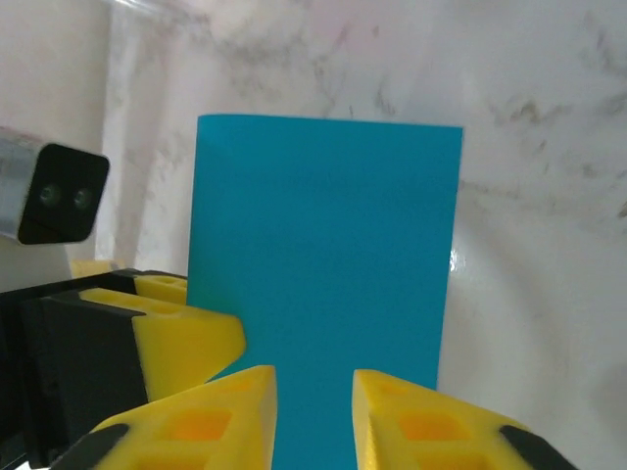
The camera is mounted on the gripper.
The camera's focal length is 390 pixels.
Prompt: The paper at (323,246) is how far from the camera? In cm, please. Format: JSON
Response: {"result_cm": 14.1}

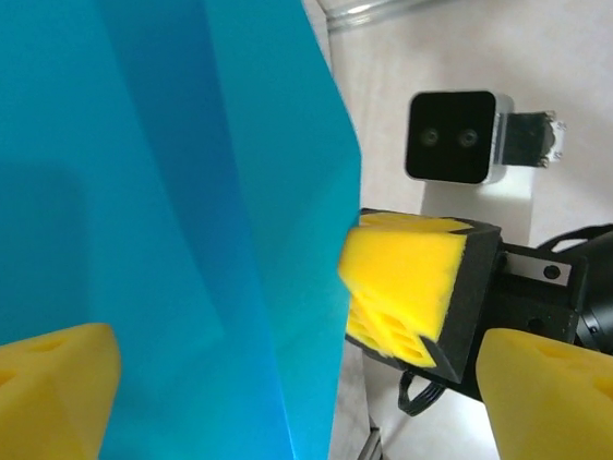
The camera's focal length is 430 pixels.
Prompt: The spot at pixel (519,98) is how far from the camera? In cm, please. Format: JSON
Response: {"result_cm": 66.9}

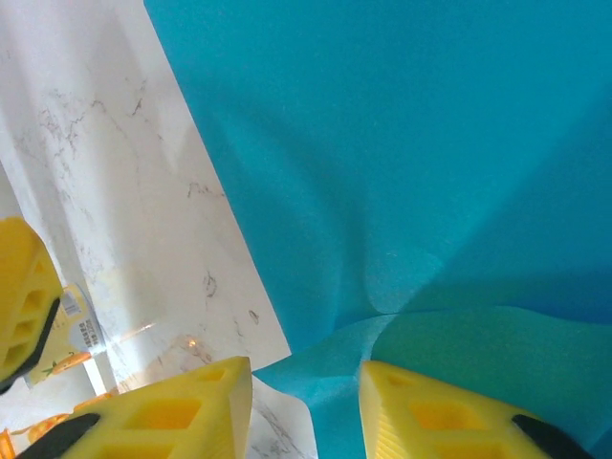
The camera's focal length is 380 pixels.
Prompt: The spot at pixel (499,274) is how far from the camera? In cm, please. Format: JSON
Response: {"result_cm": 6.0}

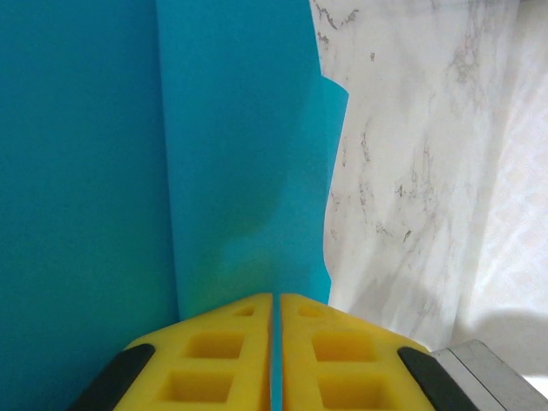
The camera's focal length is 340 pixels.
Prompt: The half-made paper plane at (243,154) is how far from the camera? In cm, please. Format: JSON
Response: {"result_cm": 8.1}

